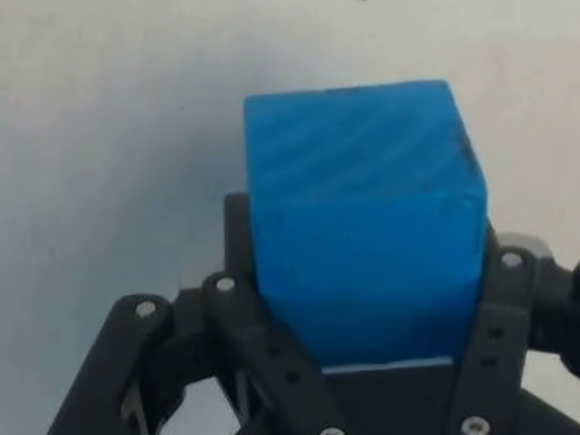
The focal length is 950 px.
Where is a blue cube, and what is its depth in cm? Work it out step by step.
Pixel: (348, 255)
Opposite edges: (254, 235), (486, 215)
Size in pixels = √((486 - 254)² + (235 - 215)²) = 233 px
True size ≈ 4.0 cm
Distance from the camera = focal length · true size / size in pixels = 950 · 4.0 / 233 = 16.3 cm
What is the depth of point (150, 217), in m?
0.337
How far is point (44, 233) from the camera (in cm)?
33.8
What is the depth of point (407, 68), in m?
0.307
